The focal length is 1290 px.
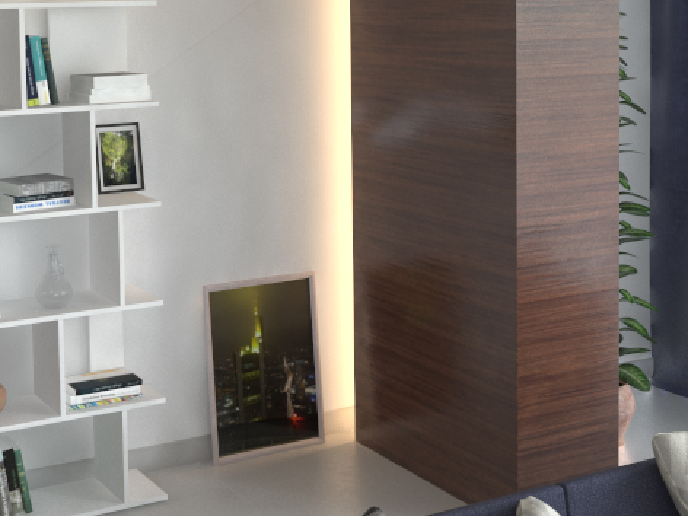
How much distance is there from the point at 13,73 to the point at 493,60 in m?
1.63

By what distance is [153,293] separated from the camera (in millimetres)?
4984

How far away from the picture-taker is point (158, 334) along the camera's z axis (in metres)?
5.02

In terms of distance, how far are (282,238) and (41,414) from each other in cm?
122

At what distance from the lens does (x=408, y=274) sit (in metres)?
4.95

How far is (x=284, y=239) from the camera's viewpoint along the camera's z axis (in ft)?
17.2

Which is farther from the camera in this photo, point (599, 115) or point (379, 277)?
point (379, 277)

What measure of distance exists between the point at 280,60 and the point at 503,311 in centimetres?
139

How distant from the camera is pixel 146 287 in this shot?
496 cm

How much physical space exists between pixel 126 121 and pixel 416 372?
1.45 metres

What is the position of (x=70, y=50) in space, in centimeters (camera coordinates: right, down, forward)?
(-100, -75, 460)

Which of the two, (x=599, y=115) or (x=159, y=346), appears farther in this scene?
(x=159, y=346)

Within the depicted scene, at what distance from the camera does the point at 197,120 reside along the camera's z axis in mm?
4947

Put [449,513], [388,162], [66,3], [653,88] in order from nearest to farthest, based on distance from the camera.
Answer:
[449,513]
[66,3]
[388,162]
[653,88]

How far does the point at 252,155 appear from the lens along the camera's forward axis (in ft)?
16.7

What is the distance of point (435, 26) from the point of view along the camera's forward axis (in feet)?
15.1

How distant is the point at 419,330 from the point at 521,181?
86 cm

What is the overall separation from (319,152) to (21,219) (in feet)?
4.57

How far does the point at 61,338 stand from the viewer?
14.7 ft

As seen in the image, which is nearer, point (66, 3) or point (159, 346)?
point (66, 3)

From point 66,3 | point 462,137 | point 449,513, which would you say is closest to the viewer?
point 449,513

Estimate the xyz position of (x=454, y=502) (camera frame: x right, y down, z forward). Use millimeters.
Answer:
(391, 865, 4825)

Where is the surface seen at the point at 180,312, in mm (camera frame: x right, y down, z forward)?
(-639, 209, 5058)
